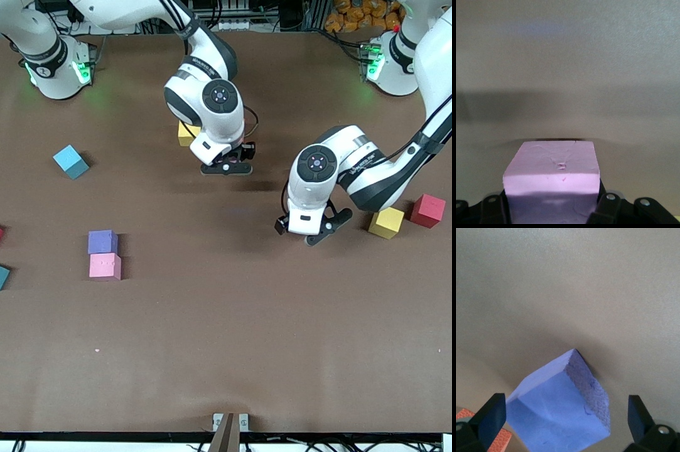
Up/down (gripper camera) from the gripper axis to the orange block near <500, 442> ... down
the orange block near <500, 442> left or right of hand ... left
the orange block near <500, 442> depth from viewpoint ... 8 inches
